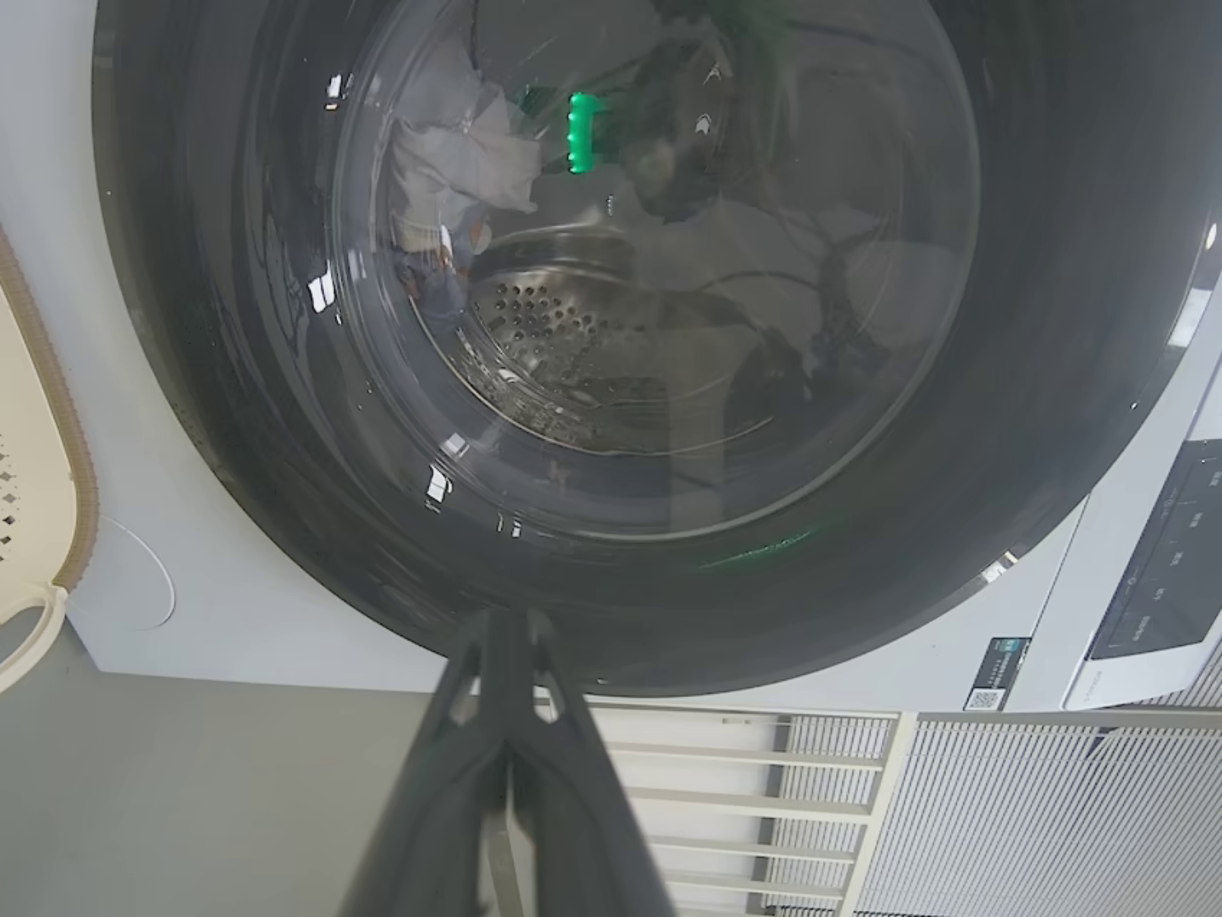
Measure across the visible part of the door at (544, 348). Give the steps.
Physical size ≈ 43.6 cm
Edges: (147, 348), (1162, 348)
Apparent size = 1162 − 147 = 1015 px
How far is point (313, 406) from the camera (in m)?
0.353
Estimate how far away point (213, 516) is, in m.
0.439
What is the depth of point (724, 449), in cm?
36.4
